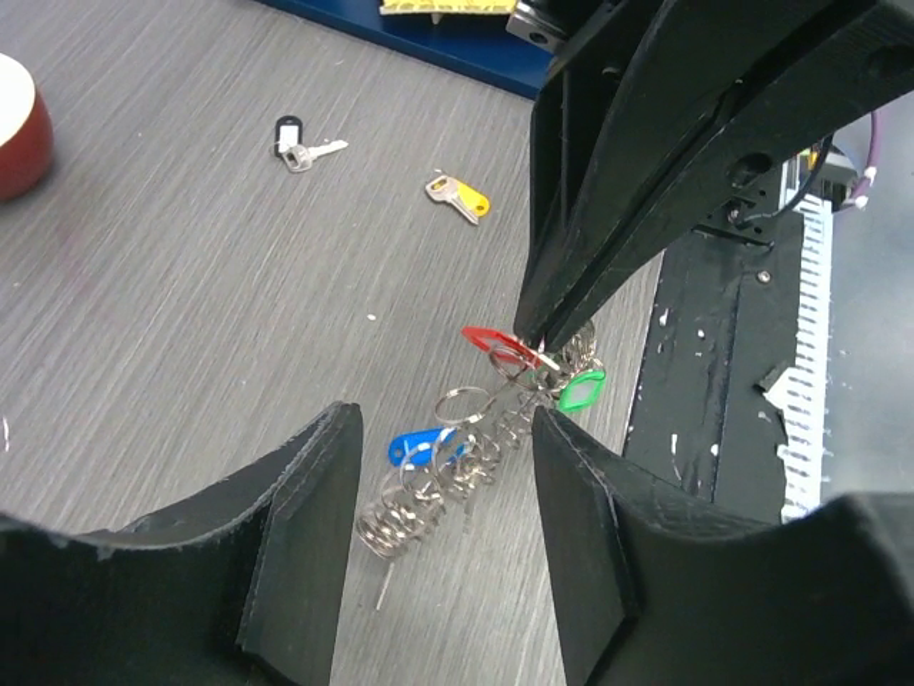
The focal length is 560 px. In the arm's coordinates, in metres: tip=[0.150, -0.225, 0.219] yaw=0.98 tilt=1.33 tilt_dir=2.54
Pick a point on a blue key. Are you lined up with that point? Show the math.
Blue key: pixel (420, 442)
Spot straight below the gripper: (437, 529)
Gap right in the image ≈ -0.010 m
Gap up in the image ≈ 0.051 m
Image right, in the arm's axes = (cos(yaw), sin(yaw)) = (cos(0.98), sin(0.98)) = (0.557, 0.830)
Image up, in the arm's axes = (-sin(yaw), cos(yaw)) = (-0.830, 0.557)
Move = gap right × image right + gap up × image up = -0.010 × (0.557, 0.830) + 0.051 × (-0.830, 0.557) = (-0.048, 0.020) m
New position = tip + move = (0.150, -0.225) + (-0.048, 0.020) = (0.102, -0.205) m
Distance to move = √((-0.048)² + 0.020²) = 0.052 m
Lined up (within 0.02 m)? 0.052 ≥ 0.02, so no
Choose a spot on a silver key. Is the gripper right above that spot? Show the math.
Silver key: pixel (443, 189)
Spot straight below the gripper: (437, 529)
Gap right in the image ≈ 0.003 m
Gap up in the image ≈ 0.256 m
Image right, in the arm's axes = (cos(yaw), sin(yaw)) = (cos(0.98), sin(0.98)) = (0.557, 0.830)
Image up, in the arm's axes = (-sin(yaw), cos(yaw)) = (-0.830, 0.557)
Move = gap right × image right + gap up × image up = 0.003 × (0.557, 0.830) + 0.256 × (-0.830, 0.557) = (-0.211, 0.145) m
New position = tip + move = (0.150, -0.225) + (-0.211, 0.145) = (-0.061, -0.080) m
Distance to move = √((-0.211)² + 0.145²) = 0.256 m
Lined up (within 0.02 m)? 0.256 ≥ 0.02, so no
